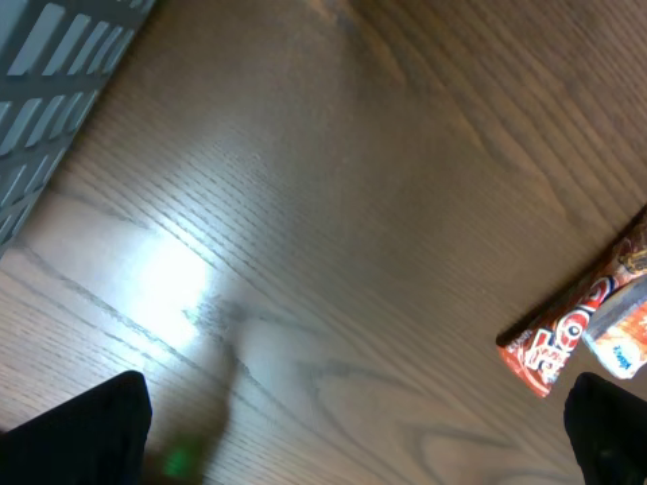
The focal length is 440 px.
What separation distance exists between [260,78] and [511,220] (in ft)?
0.677

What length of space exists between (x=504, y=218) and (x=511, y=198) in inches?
0.63

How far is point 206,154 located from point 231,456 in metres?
0.249

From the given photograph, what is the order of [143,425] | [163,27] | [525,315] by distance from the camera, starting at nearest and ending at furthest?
1. [143,425]
2. [163,27]
3. [525,315]

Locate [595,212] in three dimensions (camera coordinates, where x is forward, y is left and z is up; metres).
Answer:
(0.324, -0.211, 0.024)

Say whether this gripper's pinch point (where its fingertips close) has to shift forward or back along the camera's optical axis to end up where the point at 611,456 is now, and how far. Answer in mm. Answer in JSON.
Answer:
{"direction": "back", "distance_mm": 19}

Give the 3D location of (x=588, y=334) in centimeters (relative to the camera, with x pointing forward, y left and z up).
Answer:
(32.6, -20.7, -7.2)

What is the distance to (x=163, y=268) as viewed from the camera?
31.7cm

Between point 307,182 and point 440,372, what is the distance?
19.2 cm

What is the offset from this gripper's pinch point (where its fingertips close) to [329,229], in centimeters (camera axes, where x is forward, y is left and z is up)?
(22.1, 0.1, 4.3)

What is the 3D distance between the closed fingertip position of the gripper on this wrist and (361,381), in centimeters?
27.5

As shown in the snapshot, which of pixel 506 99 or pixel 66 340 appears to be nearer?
pixel 506 99

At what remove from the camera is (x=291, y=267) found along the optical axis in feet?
1.059

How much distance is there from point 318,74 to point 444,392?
27.1 cm

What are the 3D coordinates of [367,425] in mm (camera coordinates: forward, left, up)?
(370, -38, -156)

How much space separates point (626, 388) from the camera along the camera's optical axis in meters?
0.377

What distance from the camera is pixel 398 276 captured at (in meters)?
0.330

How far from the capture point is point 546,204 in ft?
1.050

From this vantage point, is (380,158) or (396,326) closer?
(380,158)

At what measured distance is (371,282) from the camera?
1.083 feet

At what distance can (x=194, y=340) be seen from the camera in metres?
0.336

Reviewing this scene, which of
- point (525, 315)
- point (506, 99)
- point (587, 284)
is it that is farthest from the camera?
point (525, 315)

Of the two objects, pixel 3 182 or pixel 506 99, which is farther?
pixel 506 99

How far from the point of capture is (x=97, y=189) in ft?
0.979

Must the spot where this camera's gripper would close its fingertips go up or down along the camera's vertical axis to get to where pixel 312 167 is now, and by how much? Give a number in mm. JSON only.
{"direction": "up", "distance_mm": 85}

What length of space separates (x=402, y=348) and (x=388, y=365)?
0.061 feet

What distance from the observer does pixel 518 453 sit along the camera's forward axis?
391mm
